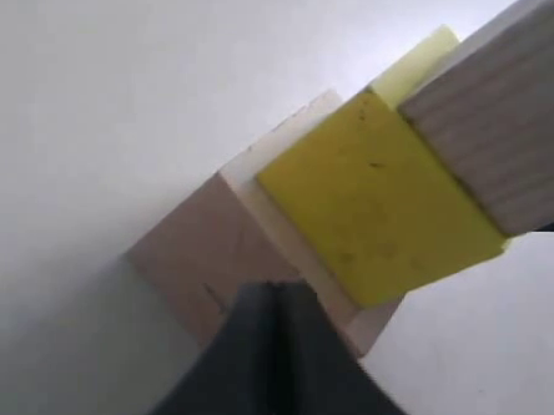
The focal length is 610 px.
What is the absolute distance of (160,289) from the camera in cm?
25.9

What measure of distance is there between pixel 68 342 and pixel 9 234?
0.153 feet

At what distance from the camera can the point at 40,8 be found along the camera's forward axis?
0.927 ft

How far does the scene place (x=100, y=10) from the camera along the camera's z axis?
30.1 centimetres

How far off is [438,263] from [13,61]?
19.8cm

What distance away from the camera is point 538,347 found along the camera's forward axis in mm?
392

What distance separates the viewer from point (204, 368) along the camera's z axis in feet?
0.282

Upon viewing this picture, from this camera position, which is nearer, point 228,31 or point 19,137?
point 19,137

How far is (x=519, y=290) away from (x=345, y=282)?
239 millimetres

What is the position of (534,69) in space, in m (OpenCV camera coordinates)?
(0.061, -0.033, 0.144)

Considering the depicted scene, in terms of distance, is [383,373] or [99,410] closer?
[99,410]

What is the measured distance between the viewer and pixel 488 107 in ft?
0.507

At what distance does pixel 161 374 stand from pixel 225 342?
0.551ft

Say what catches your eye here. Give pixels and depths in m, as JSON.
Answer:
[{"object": "large cube", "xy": [195, 254], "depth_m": 0.232}]

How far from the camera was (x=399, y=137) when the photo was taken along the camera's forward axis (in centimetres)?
16.9

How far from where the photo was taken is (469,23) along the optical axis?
515 millimetres

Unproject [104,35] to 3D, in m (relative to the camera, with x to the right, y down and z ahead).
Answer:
(-0.085, -0.084, 0.296)

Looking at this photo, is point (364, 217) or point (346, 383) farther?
point (364, 217)
